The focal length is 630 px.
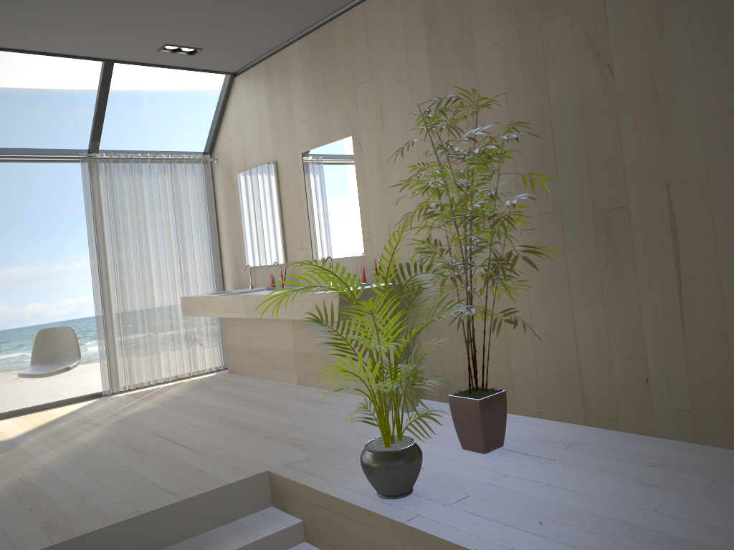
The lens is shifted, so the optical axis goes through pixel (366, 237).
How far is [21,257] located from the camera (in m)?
14.2

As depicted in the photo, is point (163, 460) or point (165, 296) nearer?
point (163, 460)

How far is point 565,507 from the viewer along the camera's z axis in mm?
2320

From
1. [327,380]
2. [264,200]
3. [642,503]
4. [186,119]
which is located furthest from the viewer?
[186,119]

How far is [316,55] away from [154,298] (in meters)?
2.61

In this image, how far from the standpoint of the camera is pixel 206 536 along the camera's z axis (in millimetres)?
2801

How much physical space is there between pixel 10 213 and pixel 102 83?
35.0ft

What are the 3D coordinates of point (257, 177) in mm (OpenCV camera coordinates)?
(-960, -518, 5570)

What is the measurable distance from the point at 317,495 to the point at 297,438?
2.73 ft

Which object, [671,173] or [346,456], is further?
[346,456]

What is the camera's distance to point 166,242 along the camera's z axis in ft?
19.2

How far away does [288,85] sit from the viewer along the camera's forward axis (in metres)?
5.14

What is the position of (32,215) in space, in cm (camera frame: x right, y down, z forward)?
(-757, -48, 1436)

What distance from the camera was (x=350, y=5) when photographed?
4.47 meters

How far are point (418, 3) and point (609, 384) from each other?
250 cm

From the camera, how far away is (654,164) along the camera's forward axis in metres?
2.89

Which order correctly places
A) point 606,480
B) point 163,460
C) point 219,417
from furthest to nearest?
point 219,417
point 163,460
point 606,480

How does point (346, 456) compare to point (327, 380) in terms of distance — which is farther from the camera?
point (327, 380)

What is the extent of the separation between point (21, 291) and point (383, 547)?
14049mm

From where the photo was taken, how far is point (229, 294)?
203 inches

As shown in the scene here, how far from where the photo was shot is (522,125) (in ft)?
9.50

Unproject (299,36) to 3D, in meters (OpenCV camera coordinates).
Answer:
(-0.52, -1.57, 4.97)

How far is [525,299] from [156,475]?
2.13 metres
